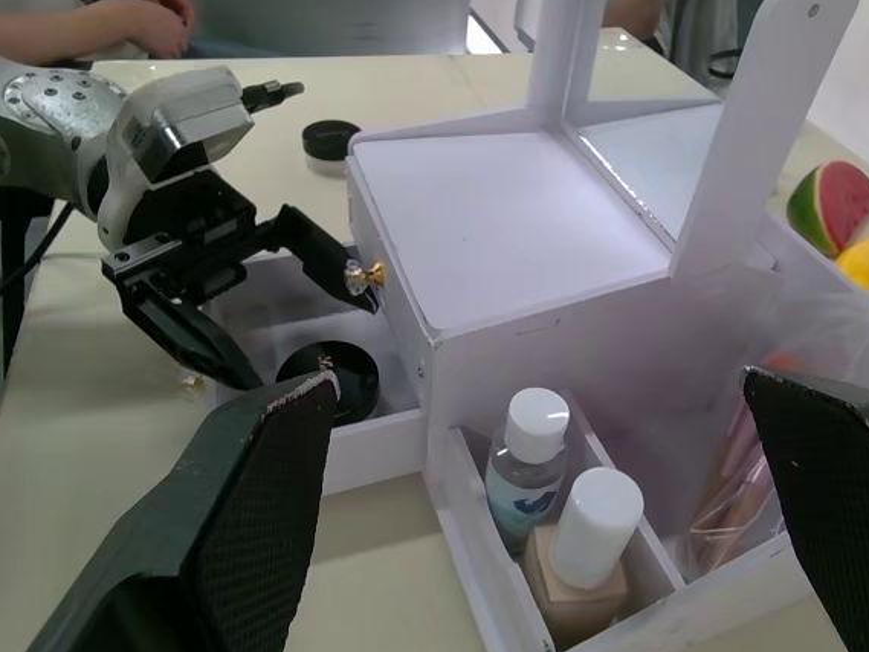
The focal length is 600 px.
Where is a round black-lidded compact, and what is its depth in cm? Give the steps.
Location: (326, 136)
Endpoints: (317, 171), (335, 120)
Span in pixels = √((335 − 317)² + (171 − 120)²) = 54 px
Real span ≈ 5.0 cm
Depth = focal length × real span / span in pixels = 600 × 5.0 / 54 = 55.6 cm
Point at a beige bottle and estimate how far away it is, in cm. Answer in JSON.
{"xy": [573, 568], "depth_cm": 21.2}
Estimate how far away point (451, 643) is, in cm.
26.9
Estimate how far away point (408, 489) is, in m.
0.321
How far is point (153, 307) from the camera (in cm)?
26.8
